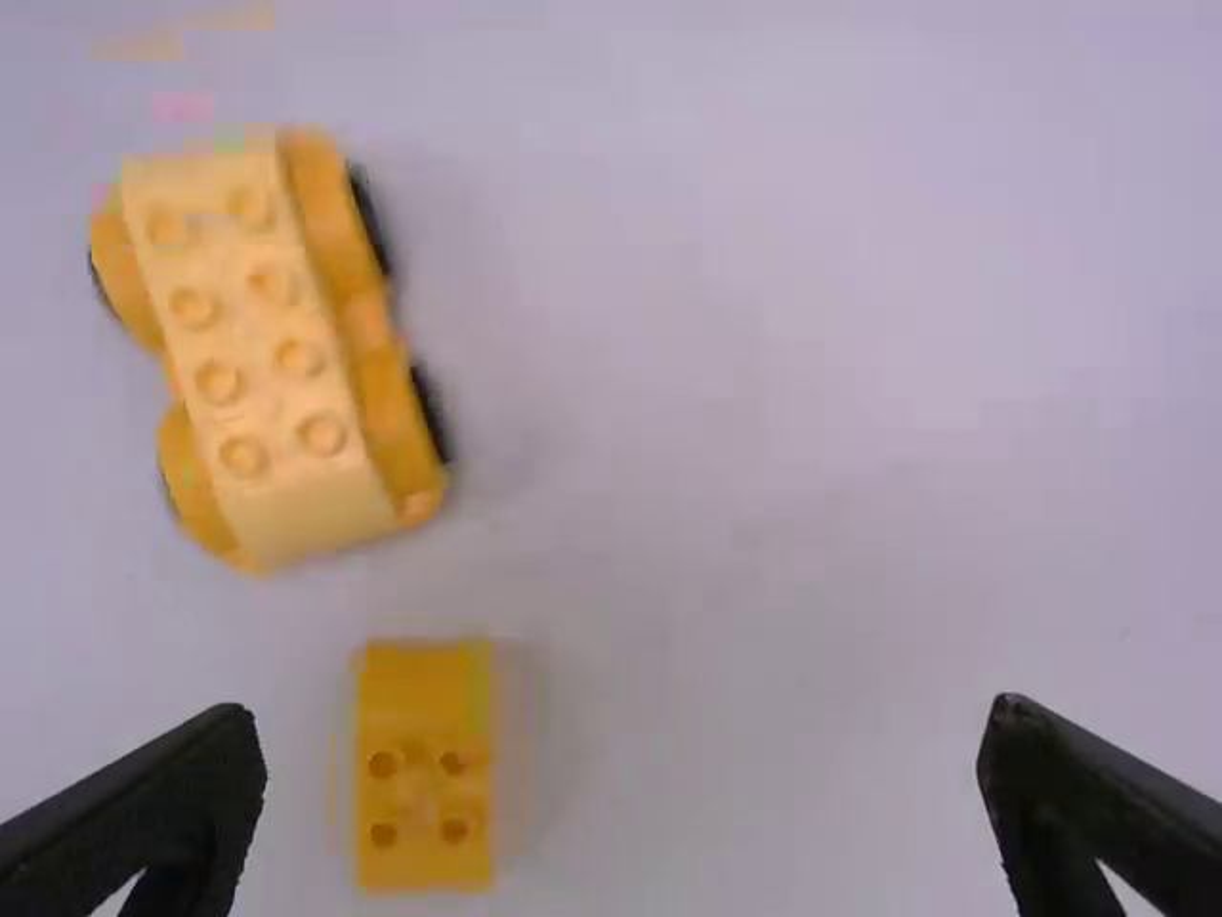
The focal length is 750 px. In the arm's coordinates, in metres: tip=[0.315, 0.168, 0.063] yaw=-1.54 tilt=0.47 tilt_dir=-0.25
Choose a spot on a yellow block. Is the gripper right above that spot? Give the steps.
Yellow block: pixel (422, 692)
Spot straight below the gripper: (566, 600)
Offset right in the image ≈ -0.035 m
Offset up in the image ≈ -0.016 m
Image right, in the arm's axes = (cos(yaw), sin(yaw)) = (cos(-1.54), sin(-1.54)) = (0.031, -1.000)
Image up, in the arm's axes = (-sin(yaw), cos(yaw)) = (1.000, 0.031)
Move = offset right × image right + offset up × image up = -0.035 × (0.031, -1.000) + (-0.016) × (1.000, 0.031) = (-0.017, 0.035) m
New position = tip + move = (0.315, 0.168) + (-0.017, 0.035) = (0.298, 0.203) m
Distance to move = √((-0.017)² + 0.035²) = 0.039 m
Lined up (within 0.02 m)? 0.039 ≥ 0.02, so no
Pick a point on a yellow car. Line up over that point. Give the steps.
Yellow car: pixel (239, 262)
Spot straight below the gripper: (566, 600)
Offset right in the image ≈ -0.068 m
Offset up in the image ≈ 0.077 m
Image right, in the arm's axes = (cos(yaw), sin(yaw)) = (cos(-1.54), sin(-1.54)) = (0.031, -1.000)
Image up, in the arm's axes = (-sin(yaw), cos(yaw)) = (1.000, 0.031)
Move = offset right × image right + offset up × image up = -0.068 × (0.031, -1.000) + 0.077 × (1.000, 0.031) = (0.075, 0.070) m
New position = tip + move = (0.315, 0.168) + (0.075, 0.070) = (0.390, 0.238) m
Distance to move = √(0.075² + 0.070²) = 0.103 m
Already lined up (within 0.02 m)? 0.103 ≥ 0.02, so no
